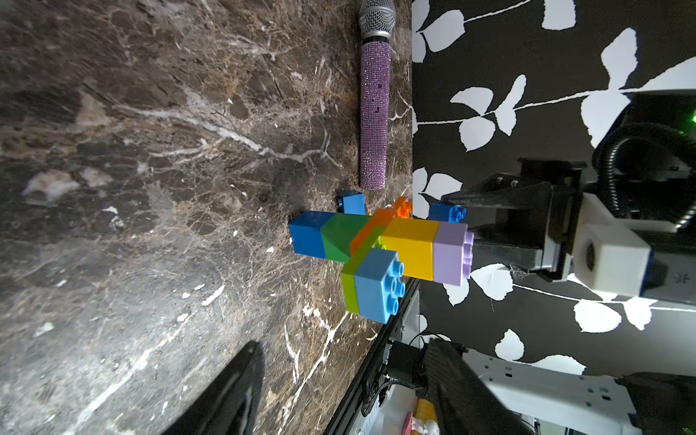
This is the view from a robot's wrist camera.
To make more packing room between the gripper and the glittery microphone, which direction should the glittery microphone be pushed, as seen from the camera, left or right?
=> right
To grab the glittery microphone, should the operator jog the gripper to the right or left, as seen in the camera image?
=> right
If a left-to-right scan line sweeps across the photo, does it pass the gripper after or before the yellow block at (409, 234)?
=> before
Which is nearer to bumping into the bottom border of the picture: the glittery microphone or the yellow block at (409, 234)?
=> the yellow block
